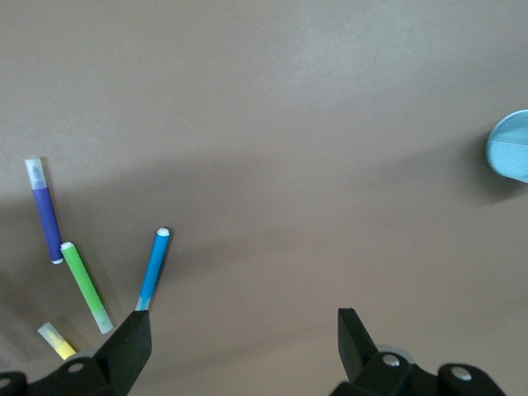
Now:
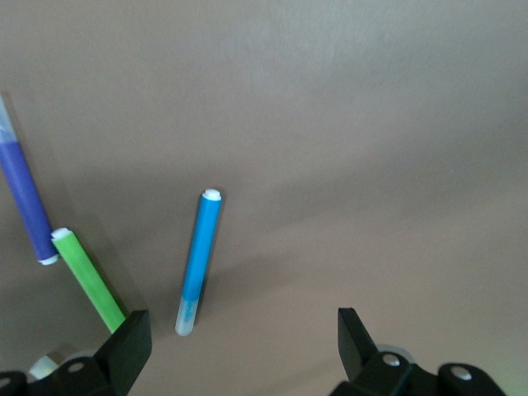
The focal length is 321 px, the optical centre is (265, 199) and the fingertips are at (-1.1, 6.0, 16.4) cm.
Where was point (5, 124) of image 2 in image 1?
[40, 177]
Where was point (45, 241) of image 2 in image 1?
[56, 249]
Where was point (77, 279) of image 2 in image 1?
[73, 274]
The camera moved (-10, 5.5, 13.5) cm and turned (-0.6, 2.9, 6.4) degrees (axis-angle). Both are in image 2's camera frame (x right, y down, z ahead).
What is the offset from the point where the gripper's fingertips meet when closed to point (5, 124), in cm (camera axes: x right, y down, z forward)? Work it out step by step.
Match in image 1: (40, 177)
Lens distortion: small
Without the rotation = (40, 177) rotated by (0.6, -2.9, -6.4) degrees = (13, 200)
Shift in y = 200 − 124 = 76 px
Pixels from centre = 200 − 199 = 1 px
Depth = (focal length × move down − pixels from centre × move ahead) ÷ shift = (321 × 5.5 − 1 × 13.5) ÷ 76 = (1765.5 − 13.5) ÷ 76 = 1752 ÷ 76 = 23.1 cm
Right of the camera ≈ -19.0 cm
Down from the camera ≈ -5.5 cm
From the fingertips = (right, down, depth) − fingertips = (-19.0, -5.5, 23.1) − (-1.1, 6.0, 16.4) = (-17.9, -11.5, 6.7) cm
Between the fingers? no
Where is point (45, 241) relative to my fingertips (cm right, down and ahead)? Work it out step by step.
Match in image 1: (56, 249)
Lens distortion: small
Without the rotation = (56, 249) rotated by (0.6, -2.9, -6.4) degrees = (40, 272)
Shift in y = 272 − 241 = 31 px
Pixels from centre = 272 − 199 = 73 px
Depth = (focal length × move down − pixels from centre × move ahead) ÷ shift = (321 × 5.5 − 73 × 13.5) ÷ 31 = (1765.5 − 985.5) ÷ 31 = 780 ÷ 31 = 25.2 cm
Right of the camera ≈ -17.5 cm
Down from the camera ≈ 3.4 cm
From the fingertips = (right, down, depth) − fingertips = (-17.5, 3.4, 25.2) − (-1.1, 6.0, 16.4) = (-16.4, -2.6, 8.8) cm
Between the fingers? no
